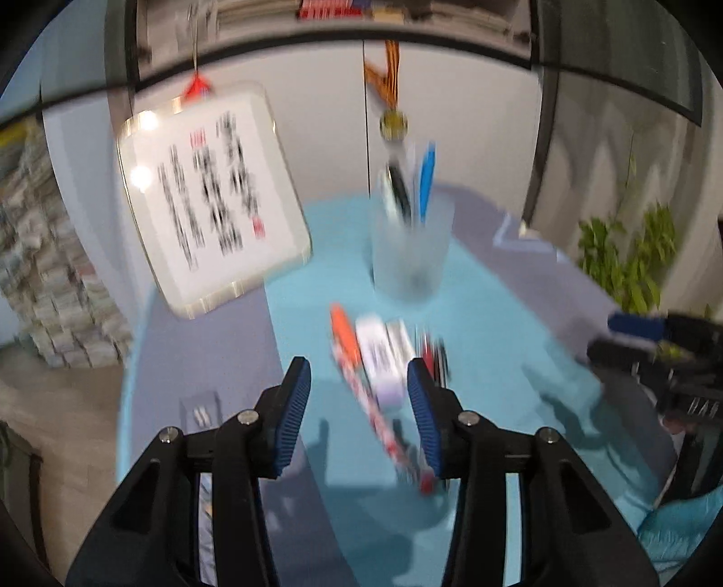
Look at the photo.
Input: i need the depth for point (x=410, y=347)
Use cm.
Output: The depth is 22.3 centimetres.
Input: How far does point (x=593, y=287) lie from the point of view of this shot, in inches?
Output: 11.1 inches, roughly.
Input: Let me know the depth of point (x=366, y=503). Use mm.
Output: Roughly 143 millimetres from the viewpoint.
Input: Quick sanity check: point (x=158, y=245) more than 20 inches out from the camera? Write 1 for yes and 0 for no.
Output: 0
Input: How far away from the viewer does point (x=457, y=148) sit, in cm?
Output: 61.1 centimetres or so.
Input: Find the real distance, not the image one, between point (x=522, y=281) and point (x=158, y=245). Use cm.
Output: 42.3 centimetres
